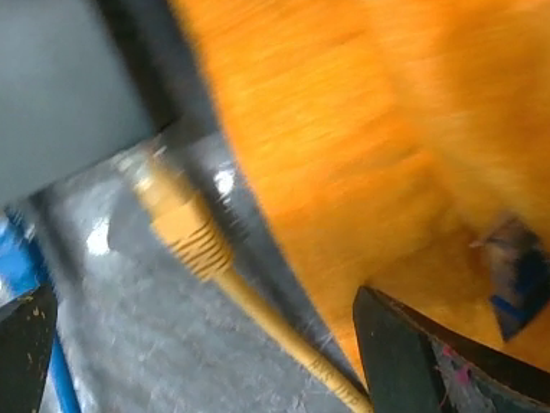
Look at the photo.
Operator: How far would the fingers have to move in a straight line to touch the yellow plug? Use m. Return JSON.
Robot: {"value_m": 0.022}
